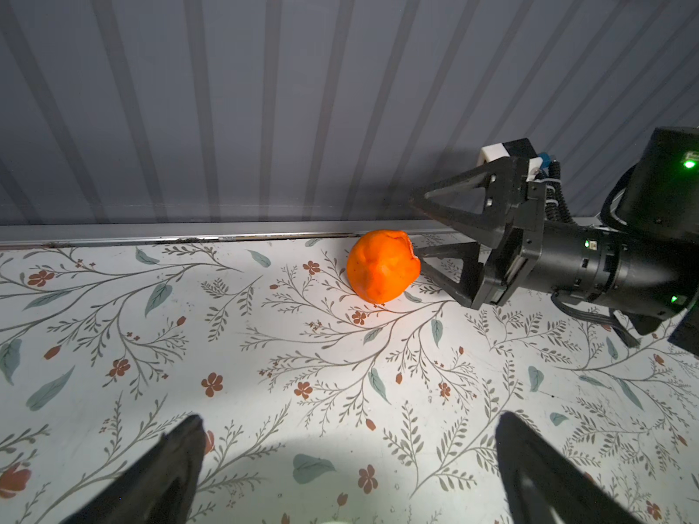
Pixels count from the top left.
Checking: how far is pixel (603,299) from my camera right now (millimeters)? In this image, the depth of pixel (603,299) is roughly 225 millimeters.
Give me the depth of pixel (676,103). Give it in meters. Measured from the camera, pixel (676,103) is 0.433 meters away.
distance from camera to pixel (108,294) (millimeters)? Looking through the camera, pixel (108,294) is about 260 millimeters away.
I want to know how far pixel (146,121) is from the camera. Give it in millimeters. Relative to the camera, pixel (146,121) sits at a depth of 263 millimeters.
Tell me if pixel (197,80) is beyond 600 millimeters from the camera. No
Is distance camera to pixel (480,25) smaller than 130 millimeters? No
